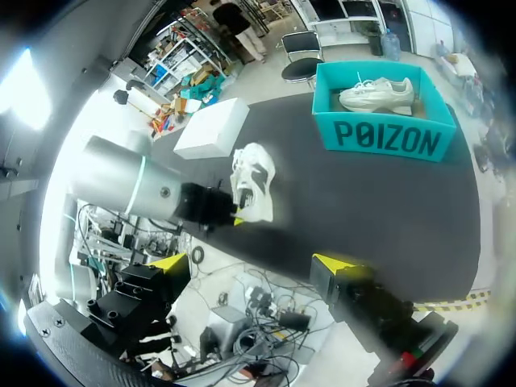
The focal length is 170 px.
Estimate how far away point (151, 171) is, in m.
0.22
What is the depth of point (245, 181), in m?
0.48
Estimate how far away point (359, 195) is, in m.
0.39
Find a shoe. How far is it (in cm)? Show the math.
Position in the image: (254, 181)
Edges: (230, 182), (271, 182)
Size in the image = 271 - 230 = 41 px
Physical size ≈ 11.8 cm
Depth = focal length · physical size / size in the image = 170 · 11.8 / 41 = 48.9 cm
